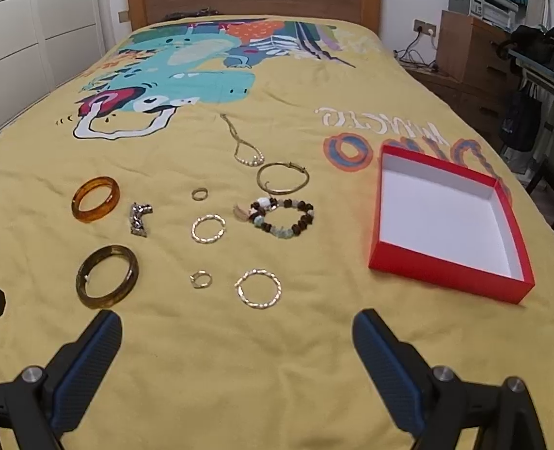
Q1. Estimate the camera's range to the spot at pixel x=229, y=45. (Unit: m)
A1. 1.086 m

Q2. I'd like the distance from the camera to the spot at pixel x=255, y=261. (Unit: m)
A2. 0.290 m

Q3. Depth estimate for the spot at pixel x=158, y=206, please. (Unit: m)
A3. 0.344 m

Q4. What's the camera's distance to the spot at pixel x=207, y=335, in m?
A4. 0.230 m

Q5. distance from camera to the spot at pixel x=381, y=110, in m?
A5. 0.615 m

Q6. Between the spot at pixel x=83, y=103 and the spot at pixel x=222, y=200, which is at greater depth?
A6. the spot at pixel x=83, y=103

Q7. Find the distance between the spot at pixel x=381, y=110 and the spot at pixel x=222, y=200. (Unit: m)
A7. 0.464 m

